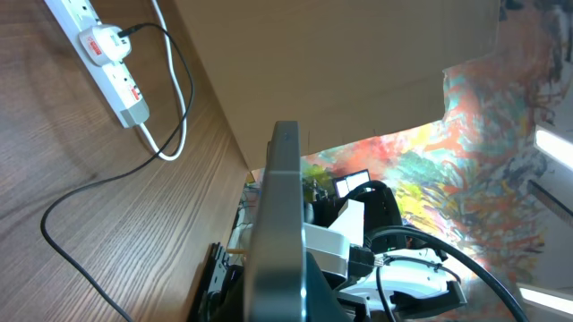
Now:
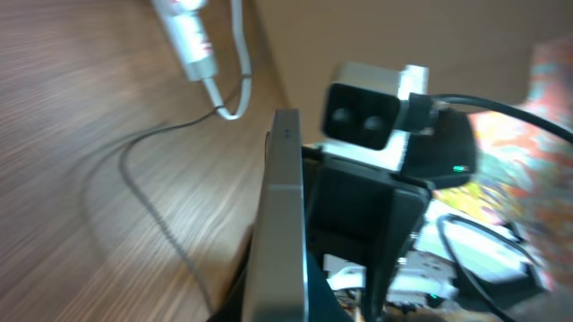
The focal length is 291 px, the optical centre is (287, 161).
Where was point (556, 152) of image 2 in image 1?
[477, 153]
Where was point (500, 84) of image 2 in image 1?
[419, 105]
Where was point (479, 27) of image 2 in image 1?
[395, 57]
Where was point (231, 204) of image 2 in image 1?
[177, 247]
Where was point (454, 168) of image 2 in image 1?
moved
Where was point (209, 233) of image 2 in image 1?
[157, 281]
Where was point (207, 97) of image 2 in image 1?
[145, 143]
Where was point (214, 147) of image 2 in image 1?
[154, 191]
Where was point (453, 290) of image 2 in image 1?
[393, 306]
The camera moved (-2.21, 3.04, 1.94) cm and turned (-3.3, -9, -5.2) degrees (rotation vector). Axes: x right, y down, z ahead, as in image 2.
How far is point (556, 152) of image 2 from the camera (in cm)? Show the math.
Match in image 1: (477, 153)
Lens distortion: small
Corrected for the turn = (477, 153) rotated by (3.3, 9, 5.2) degrees = (551, 156)
Disparity in x = 551 - 556 = -5 px, too small to triangulate
Estimated depth ≈ 208.4 cm
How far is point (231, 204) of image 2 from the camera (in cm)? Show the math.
Match in image 1: (177, 247)
Lens distortion: small
Corrected for the turn = (177, 247) rotated by (3.3, 9, 5.2) degrees = (222, 218)
Disparity in y = 218 - 204 = 14 px
Pixels from centre = 218 - 161 = 57 px
Depth = (focal length * move down - pixels from centre * move ahead) / disparity = (291 * 3.04 - 57 * 1.94) / 14 = (884.64 - 110.58) / 14 = 774.06 / 14 = 55.3 cm
